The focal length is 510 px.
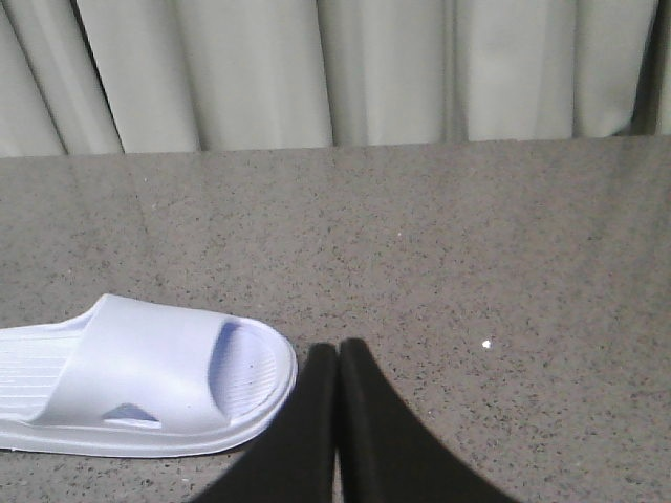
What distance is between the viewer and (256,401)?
0.974ft

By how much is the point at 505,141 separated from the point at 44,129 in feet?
1.849

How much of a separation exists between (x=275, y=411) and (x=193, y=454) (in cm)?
5.3

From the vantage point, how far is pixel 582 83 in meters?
0.598

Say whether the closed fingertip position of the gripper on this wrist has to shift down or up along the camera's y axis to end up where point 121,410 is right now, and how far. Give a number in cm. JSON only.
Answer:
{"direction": "down", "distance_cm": 6.1}

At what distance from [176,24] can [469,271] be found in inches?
16.67

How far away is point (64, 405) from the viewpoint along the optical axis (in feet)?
0.909

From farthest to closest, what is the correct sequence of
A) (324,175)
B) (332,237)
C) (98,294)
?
1. (324,175)
2. (332,237)
3. (98,294)

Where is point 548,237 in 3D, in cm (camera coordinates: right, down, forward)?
(18.4, -0.3, 45.2)

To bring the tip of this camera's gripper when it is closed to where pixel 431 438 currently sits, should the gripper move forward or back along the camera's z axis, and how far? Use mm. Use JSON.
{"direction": "back", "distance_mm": 42}

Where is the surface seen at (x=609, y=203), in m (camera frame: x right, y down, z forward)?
(0.257, -0.035, 0.493)

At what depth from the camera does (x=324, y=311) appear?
389 millimetres

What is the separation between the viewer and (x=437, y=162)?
1.907 ft

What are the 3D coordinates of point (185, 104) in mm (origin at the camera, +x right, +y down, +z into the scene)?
(-184, -163, 617)

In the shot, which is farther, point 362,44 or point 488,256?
point 362,44

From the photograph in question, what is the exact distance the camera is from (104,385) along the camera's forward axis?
27.9 cm

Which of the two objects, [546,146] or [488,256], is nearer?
[488,256]

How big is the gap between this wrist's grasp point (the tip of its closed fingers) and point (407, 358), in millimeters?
239

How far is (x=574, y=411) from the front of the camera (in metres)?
0.307

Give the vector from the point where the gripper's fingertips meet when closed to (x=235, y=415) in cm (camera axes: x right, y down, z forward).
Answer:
(-5.9, 6.7, 17.3)

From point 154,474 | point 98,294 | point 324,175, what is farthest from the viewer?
point 324,175

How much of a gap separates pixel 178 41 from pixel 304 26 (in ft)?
0.483

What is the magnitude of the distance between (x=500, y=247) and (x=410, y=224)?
0.275 ft

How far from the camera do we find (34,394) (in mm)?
310

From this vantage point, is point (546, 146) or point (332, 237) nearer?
point (332, 237)

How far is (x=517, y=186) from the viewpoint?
1.738 ft

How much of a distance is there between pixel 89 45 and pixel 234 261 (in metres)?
0.339
